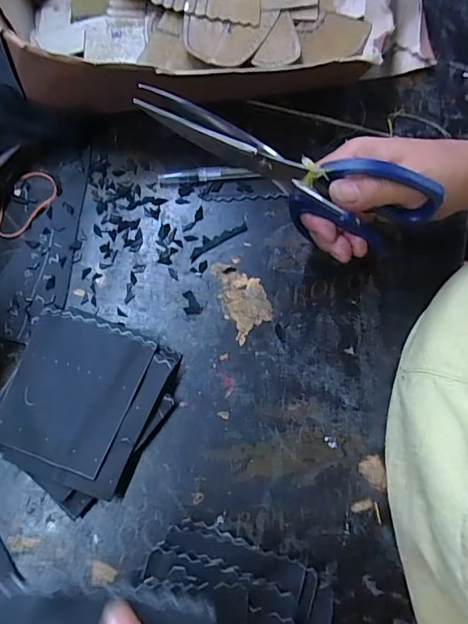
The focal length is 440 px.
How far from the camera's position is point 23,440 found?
0.973ft

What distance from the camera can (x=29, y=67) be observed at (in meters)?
0.32

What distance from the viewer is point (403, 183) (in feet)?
0.84

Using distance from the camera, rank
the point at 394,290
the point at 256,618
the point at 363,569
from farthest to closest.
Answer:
the point at 394,290 → the point at 363,569 → the point at 256,618

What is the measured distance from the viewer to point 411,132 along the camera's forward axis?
0.38 m

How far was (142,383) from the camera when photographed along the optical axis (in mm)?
307

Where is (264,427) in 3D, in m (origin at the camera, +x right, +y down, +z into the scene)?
(0.022, 0.082, 0.315)

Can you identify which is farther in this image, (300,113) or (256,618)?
(300,113)

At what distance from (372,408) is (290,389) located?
6.0 centimetres

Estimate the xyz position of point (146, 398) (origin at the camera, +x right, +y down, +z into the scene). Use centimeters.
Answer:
(-6.1, 5.9, 30.5)

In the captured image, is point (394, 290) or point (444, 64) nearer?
point (394, 290)

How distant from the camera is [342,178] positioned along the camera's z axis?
0.26 m

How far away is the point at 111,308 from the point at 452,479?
0.821 feet

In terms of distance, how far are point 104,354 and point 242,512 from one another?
144mm

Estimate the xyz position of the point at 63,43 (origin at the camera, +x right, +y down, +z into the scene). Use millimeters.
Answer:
(-146, -231, 374)

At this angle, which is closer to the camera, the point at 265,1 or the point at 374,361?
the point at 374,361

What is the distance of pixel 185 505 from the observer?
0.30 meters

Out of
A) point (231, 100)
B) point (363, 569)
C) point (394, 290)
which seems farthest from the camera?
point (231, 100)

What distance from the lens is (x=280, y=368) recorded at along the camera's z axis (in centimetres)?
32.6

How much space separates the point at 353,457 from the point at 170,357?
147 millimetres

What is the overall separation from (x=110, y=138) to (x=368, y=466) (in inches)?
13.21

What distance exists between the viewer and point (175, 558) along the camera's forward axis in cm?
27.4

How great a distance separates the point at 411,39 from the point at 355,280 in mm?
233
